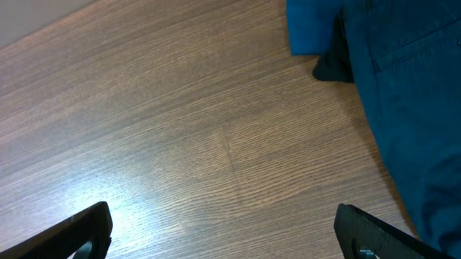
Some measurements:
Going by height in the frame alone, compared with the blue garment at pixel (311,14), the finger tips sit lower.
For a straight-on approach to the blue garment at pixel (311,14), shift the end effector 3.9in to the right and 3.2in up.
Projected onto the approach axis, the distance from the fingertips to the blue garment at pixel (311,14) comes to 9.5in.
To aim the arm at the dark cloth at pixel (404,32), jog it 6.6in to the right and 2.5in up.
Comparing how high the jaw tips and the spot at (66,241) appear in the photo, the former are higher.
